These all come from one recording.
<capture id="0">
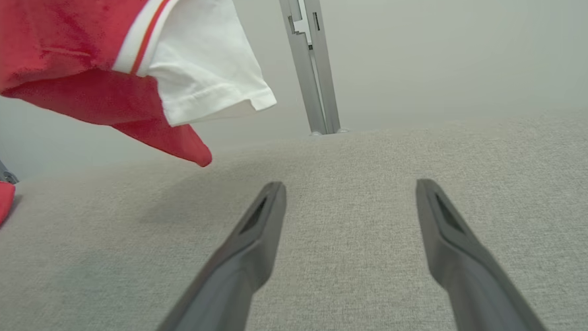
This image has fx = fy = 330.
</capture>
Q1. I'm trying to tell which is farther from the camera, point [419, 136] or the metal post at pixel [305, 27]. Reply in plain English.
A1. Measured from the camera, the farther of point [419, 136] and the metal post at pixel [305, 27] is the metal post at pixel [305, 27].

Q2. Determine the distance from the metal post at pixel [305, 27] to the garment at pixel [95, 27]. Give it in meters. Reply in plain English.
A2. The distance separating the metal post at pixel [305, 27] and the garment at pixel [95, 27] is roughly 0.510 meters.

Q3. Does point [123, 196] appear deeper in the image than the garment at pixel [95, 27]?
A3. Yes.

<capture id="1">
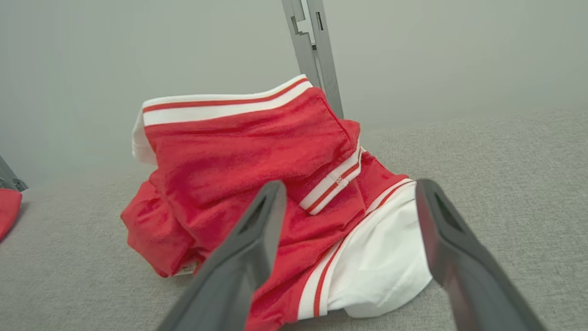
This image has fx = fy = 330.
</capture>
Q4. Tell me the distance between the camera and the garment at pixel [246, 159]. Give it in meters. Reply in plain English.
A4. The estimated depth of the garment at pixel [246, 159] from the camera is 0.226 meters.

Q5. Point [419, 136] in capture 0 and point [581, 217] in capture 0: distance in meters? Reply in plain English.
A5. As the crow flies, point [419, 136] in capture 0 to point [581, 217] in capture 0 is 0.202 meters.

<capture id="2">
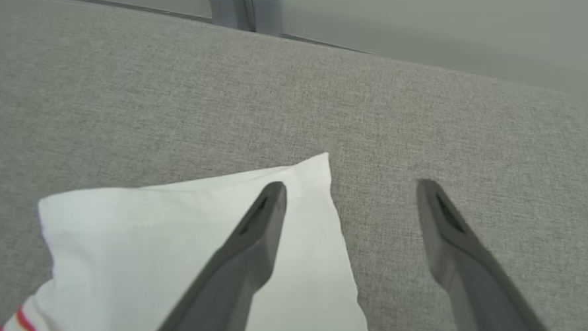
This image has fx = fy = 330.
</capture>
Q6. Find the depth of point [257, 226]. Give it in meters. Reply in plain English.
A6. From the look of it, point [257, 226] is 0.090 meters from the camera.

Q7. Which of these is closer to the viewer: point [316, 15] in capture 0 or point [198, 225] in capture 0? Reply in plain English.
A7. For point [316, 15] in capture 0 versus point [198, 225] in capture 0, closer to the camera is point [198, 225] in capture 0.

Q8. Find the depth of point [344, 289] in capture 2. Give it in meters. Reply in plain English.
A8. Point [344, 289] in capture 2 has a depth from the camera of 0.149 meters.

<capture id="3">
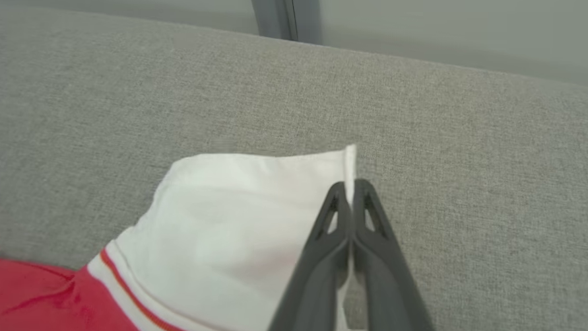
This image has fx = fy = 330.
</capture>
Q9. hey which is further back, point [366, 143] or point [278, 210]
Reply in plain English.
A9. Seen from the camera, of point [366, 143] and point [278, 210] the further one is point [366, 143].

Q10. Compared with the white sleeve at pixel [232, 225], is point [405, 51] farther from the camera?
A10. Yes.

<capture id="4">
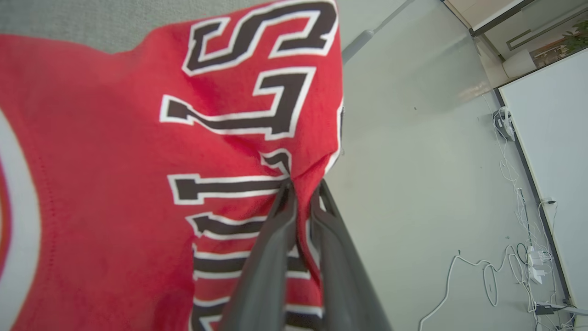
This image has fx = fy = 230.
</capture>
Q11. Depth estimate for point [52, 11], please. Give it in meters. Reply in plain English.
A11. Point [52, 11] has a depth from the camera of 0.129 meters.

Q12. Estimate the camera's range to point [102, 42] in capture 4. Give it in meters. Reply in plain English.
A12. The scene depth at point [102, 42] in capture 4 is 0.142 meters.

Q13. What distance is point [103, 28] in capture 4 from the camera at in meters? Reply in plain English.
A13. From the look of it, point [103, 28] in capture 4 is 0.145 meters from the camera.

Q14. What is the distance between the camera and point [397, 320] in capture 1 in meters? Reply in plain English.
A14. Seen from the camera, point [397, 320] in capture 1 lies at a depth of 0.200 meters.

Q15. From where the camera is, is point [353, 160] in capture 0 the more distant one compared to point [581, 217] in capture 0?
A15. Yes.

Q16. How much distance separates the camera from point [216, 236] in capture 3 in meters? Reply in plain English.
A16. Along the camera's viewing axis, point [216, 236] in capture 3 is 0.160 meters out.

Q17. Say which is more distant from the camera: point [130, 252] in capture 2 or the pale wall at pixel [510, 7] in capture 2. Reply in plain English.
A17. Comparing point [130, 252] in capture 2 with the pale wall at pixel [510, 7] in capture 2, the object at greater depth is the pale wall at pixel [510, 7] in capture 2.

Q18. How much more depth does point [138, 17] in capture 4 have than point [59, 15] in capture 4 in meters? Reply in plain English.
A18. The camera's distance to point [138, 17] in capture 4 is greater than its distance to point [59, 15] in capture 4 by 0.031 meters.

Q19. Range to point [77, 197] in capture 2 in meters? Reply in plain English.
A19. The camera is separated from point [77, 197] in capture 2 by 0.152 meters.

